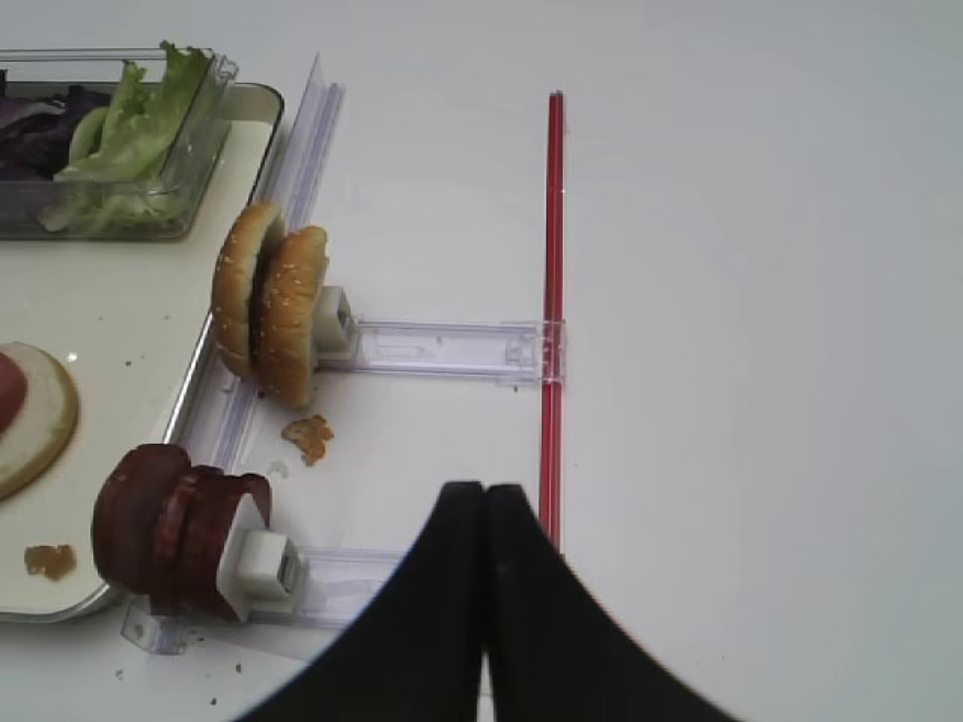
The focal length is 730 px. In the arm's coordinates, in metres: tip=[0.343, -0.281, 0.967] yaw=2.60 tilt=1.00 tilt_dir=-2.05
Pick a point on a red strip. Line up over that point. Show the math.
Red strip: at (549, 488)
Where the gripper would land: (525, 707)
Offset right in the image: about 0.014 m
Offset up in the image: about 0.091 m
Image right, in the arm's axes = (cos(yaw), sin(yaw)) = (cos(2.60), sin(2.60)) = (-0.857, 0.516)
Image up, in the arm's axes = (-sin(yaw), cos(yaw)) = (-0.516, -0.857)
Move = offset right * image right + offset up * image up = 0.014 * (-0.857, 0.516) + 0.091 * (-0.516, -0.857) = (-0.059, -0.071) m
Goal = tip + move = (0.343, -0.281) + (-0.059, -0.071) = (0.284, -0.352) m
Length of the move = sqrt((-0.059)^2 + (-0.071)^2) = 0.092 m
Lined up before moving (within 0.02 m)? 0.092 >= 0.02, so no
